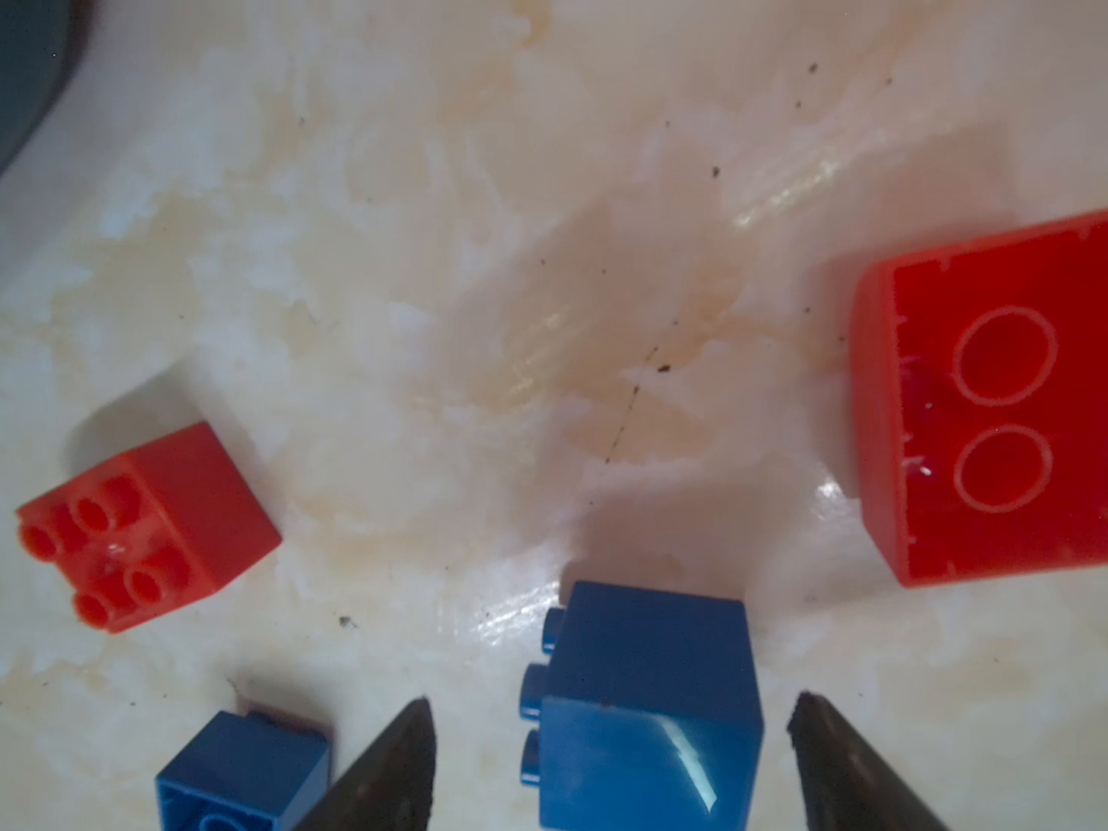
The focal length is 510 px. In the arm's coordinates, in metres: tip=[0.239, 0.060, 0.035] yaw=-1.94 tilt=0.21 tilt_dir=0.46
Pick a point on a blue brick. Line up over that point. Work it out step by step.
Blue brick: pixel (639, 757)
Going straight down, the gripper lands at: (608, 727)
Gap right in the picture ≈ 0.006 m
Gap up in the picture ≈ -0.002 m
Picture right, in the arm's axes = (cos(yaw), sin(yaw)) = (cos(-1.94), sin(-1.94)) = (-0.361, -0.933)
Picture up, in the arm's axes = (-sin(yaw), cos(yaw)) = (0.933, -0.361)
Move = gap right * picture right + gap up * picture up = 0.006 * (-0.361, -0.933) + (-0.002) * (0.933, -0.361) = (-0.004, -0.005) m
Goal = tip + move = (0.239, 0.060) + (-0.004, -0.005) = (0.235, 0.055) m
Distance to move = sqrt((-0.004)^2 + (-0.005)^2) = 0.006 m
Already lined up (within 0.02 m)? 0.006 < 0.02, so yes
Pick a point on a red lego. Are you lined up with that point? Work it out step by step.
Red lego: pixel (999, 330)
Going straight down, the gripper lands at: (608, 727)
Gap right in the picture ≈ 0.055 m
Gap up in the picture ≈ 0.068 m
Picture right, in the arm's axes = (cos(yaw), sin(yaw)) = (cos(-1.94), sin(-1.94)) = (-0.361, -0.933)
Picture up, in the arm's axes = (-sin(yaw), cos(yaw)) = (0.933, -0.361)
Move = gap right * picture right + gap up * picture up = 0.055 * (-0.361, -0.933) + 0.068 * (0.933, -0.361) = (0.044, -0.076) m
Goal = tip + move = (0.239, 0.060) + (0.044, -0.076) = (0.283, -0.016) m
Distance to move = sqrt(0.044^2 + (-0.076)^2) = 0.088 m
Lined up (within 0.02 m)? 0.088 >= 0.02, so no
